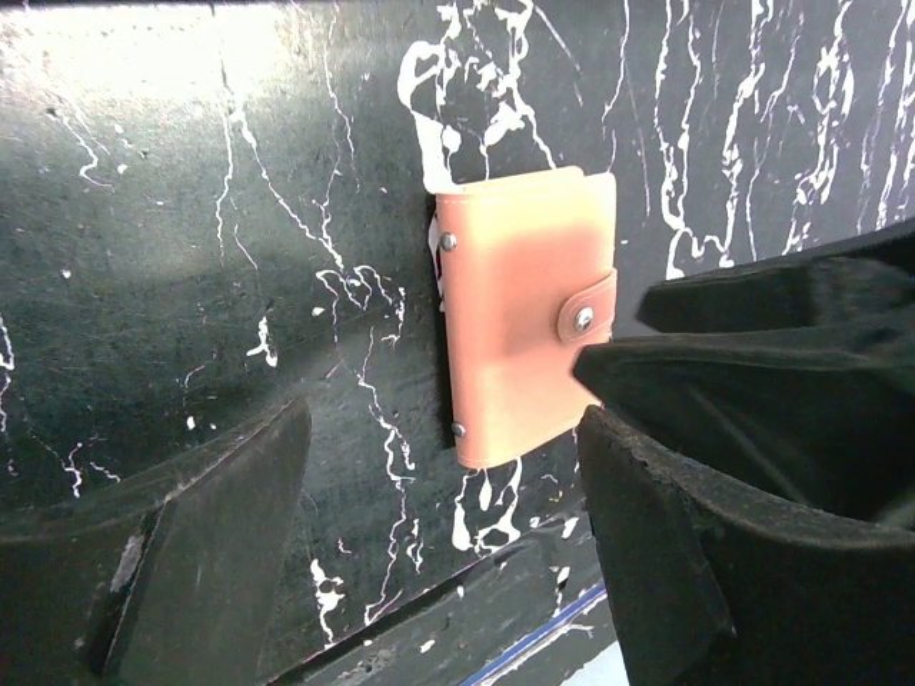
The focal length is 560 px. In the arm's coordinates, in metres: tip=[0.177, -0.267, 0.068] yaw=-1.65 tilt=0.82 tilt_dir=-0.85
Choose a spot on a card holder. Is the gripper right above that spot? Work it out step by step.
Card holder: at (529, 275)
Spot straight below the gripper: (347, 362)
Offset right in the picture ≈ 0.061 m
Offset up in the picture ≈ 0.026 m
Picture right, in the arm's axes = (cos(yaw), sin(yaw)) = (cos(-1.65), sin(-1.65)) = (-0.079, -0.997)
Picture up, in the arm's axes = (-sin(yaw), cos(yaw)) = (0.997, -0.079)
Move = offset right × picture right + offset up × picture up = 0.061 × (-0.079, -0.997) + 0.026 × (0.997, -0.079) = (0.021, -0.063) m
Target = tip + move = (0.177, -0.267) + (0.021, -0.063) = (0.198, -0.330) m
Distance to move = √(0.021² + (-0.063)²) = 0.066 m
Lined up (within 0.02 m)? 0.066 ≥ 0.02, so no
